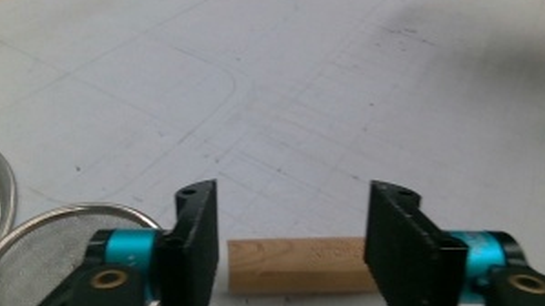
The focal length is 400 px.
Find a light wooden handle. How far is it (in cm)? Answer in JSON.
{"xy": [288, 266], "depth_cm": 15.2}
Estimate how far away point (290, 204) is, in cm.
19.6
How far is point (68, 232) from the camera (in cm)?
17.5
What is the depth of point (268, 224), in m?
0.19
